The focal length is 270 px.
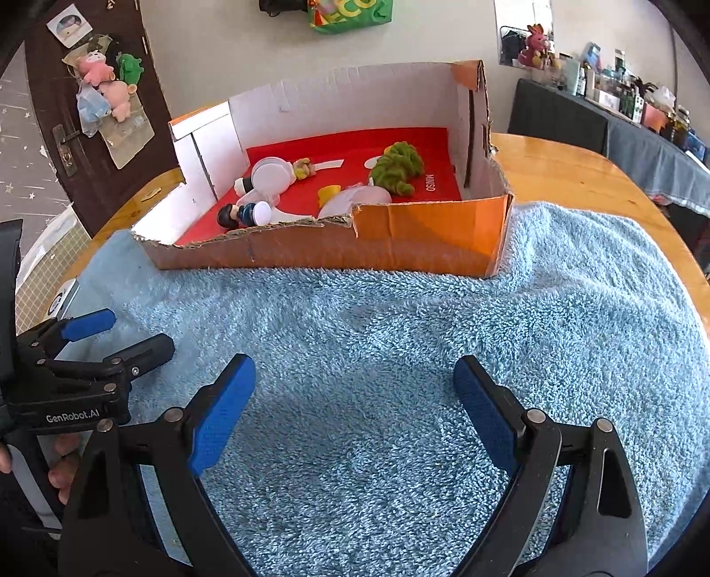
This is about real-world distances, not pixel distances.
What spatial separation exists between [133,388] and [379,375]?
0.16 meters

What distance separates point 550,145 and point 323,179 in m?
0.36

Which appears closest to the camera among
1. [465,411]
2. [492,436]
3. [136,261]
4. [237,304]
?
[492,436]

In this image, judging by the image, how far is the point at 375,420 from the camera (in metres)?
0.11

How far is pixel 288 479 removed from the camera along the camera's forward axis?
0.09 meters

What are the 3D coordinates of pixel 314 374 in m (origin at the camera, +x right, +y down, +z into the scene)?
(-0.019, 0.044, 0.126)

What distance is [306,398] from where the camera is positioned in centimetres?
11.9

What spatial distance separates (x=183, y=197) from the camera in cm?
23.7

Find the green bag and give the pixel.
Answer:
(350, 16)

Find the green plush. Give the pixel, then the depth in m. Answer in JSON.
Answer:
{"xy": [396, 171], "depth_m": 0.208}

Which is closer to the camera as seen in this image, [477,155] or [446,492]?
[446,492]

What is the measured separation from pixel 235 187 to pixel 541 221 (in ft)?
0.94

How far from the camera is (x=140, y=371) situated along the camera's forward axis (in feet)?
0.39

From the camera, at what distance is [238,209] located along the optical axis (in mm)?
212

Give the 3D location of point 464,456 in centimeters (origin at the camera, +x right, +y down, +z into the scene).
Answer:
(4.5, 7.0, 8.8)

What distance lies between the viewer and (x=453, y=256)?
136 mm

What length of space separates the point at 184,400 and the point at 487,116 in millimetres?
252

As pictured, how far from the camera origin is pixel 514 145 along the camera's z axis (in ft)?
0.99

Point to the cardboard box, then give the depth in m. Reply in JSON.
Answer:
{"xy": [430, 255], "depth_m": 0.139}

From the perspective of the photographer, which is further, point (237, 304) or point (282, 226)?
point (237, 304)
